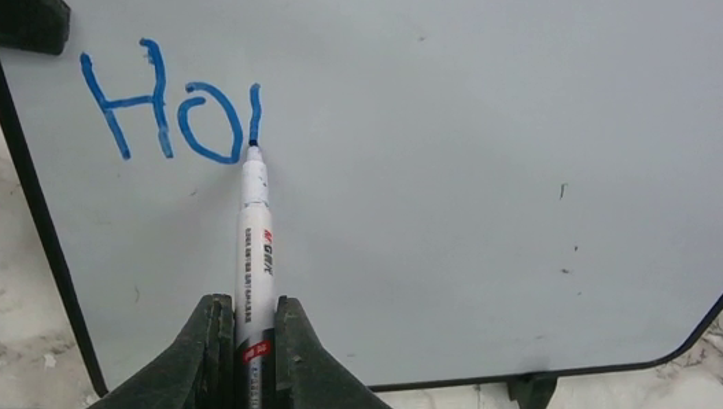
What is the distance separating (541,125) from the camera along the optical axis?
0.691ft

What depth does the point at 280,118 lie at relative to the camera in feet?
0.611

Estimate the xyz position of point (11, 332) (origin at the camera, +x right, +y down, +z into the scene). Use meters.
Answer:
(-0.182, 0.066, 0.284)

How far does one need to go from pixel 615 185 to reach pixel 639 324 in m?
0.102

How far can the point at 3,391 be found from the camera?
276 millimetres

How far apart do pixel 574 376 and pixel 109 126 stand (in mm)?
295

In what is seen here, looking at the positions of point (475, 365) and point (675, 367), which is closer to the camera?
point (475, 365)

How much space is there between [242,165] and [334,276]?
0.221 feet

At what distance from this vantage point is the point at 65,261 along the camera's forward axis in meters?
0.205

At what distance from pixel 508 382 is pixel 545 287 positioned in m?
0.097

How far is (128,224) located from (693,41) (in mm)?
192

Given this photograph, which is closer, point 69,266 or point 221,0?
point 221,0

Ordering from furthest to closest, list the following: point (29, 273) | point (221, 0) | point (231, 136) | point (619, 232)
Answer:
1. point (29, 273)
2. point (619, 232)
3. point (231, 136)
4. point (221, 0)

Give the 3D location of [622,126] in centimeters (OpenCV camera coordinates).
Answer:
(8.8, -2.6, 21.8)

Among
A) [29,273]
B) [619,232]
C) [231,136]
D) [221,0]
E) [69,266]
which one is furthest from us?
[29,273]

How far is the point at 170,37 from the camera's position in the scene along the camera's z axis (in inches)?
6.34

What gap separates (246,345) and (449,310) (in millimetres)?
179

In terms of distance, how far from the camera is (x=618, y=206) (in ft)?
0.804

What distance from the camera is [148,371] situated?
0.086 metres

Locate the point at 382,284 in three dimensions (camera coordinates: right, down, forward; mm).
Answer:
(8, 33, 248)

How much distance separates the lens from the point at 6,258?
0.293 metres

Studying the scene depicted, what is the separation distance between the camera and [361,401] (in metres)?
0.079

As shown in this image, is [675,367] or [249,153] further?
[675,367]
